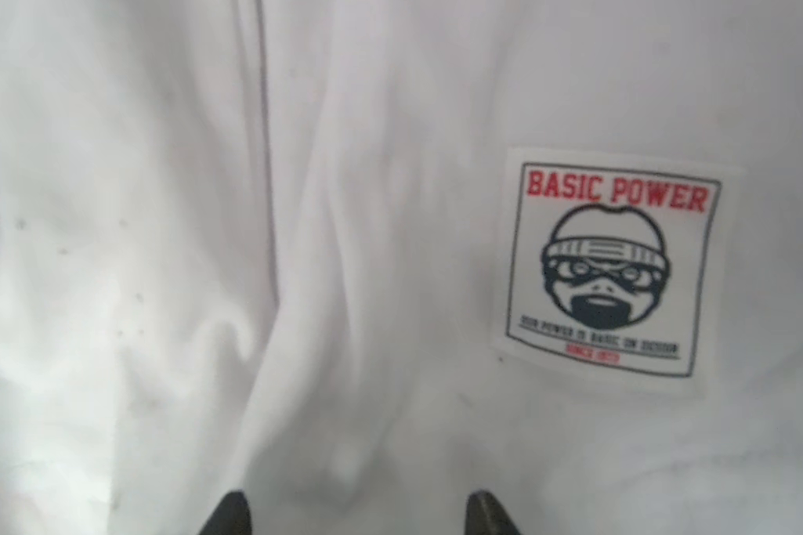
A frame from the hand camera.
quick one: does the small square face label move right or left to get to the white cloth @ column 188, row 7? left
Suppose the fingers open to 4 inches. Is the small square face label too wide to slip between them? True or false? False.
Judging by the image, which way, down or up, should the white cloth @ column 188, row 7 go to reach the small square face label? down
